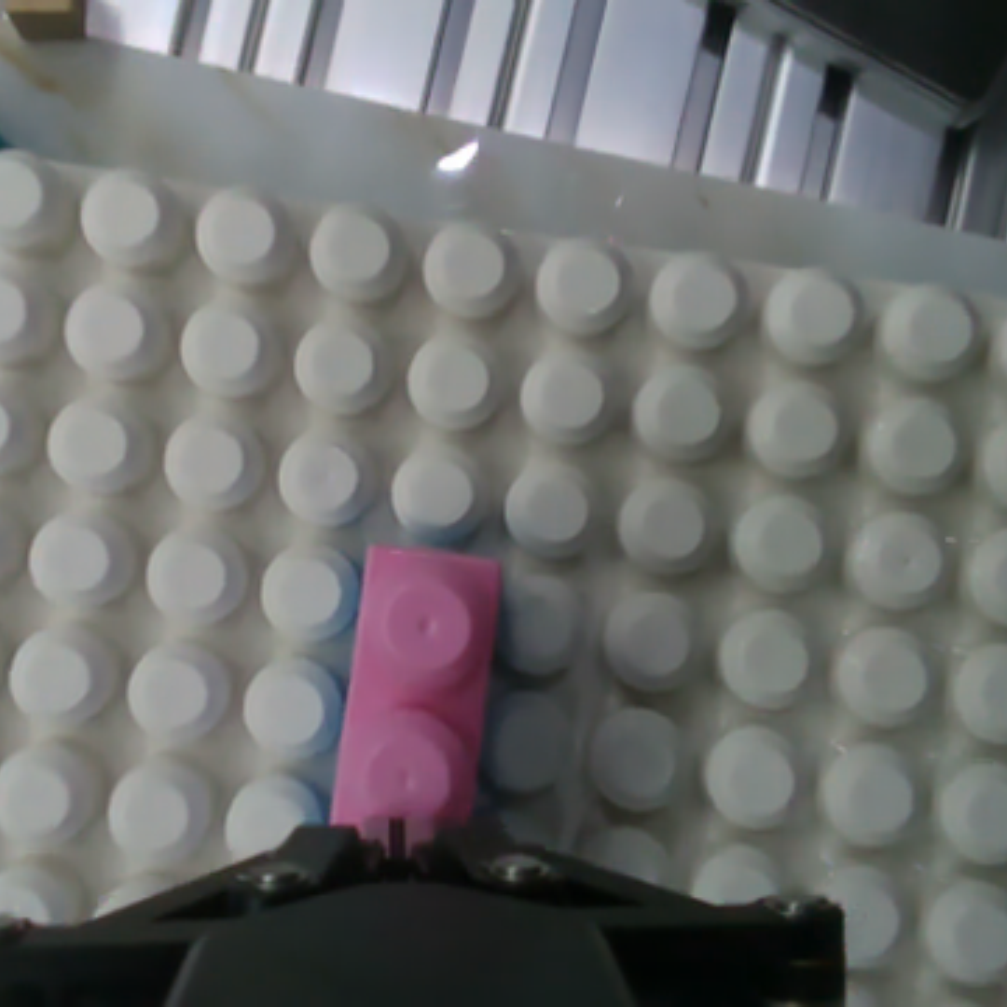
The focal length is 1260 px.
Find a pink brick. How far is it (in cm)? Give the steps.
Position in the image: (426, 681)
Edge pixels: (348, 691), (484, 709)
Span in the image = √((484 − 348)² + (709 − 691)²) = 137 px
True span ≈ 3.1 cm
Depth = focal length × true span / span in the image = 1260 × 3.1 / 137 = 28.5 cm
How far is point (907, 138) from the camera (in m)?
0.399
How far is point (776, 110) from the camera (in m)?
0.399
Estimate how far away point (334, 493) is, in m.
0.346
